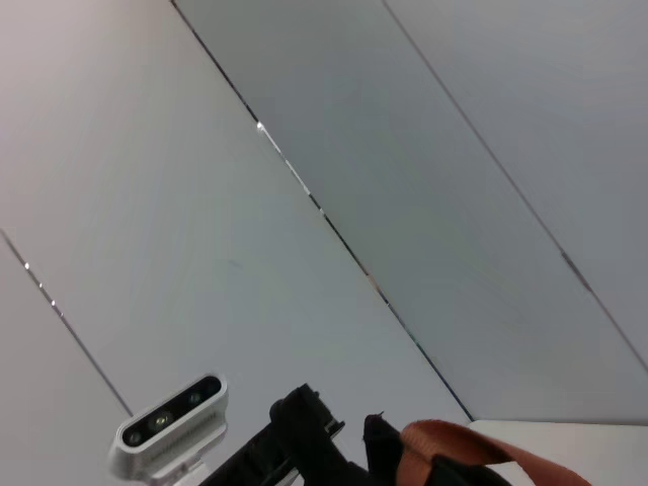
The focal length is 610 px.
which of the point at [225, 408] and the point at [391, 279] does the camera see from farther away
the point at [391, 279]
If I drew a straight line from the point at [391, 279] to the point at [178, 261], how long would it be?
0.348 meters
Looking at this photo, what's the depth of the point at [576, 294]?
0.728 meters
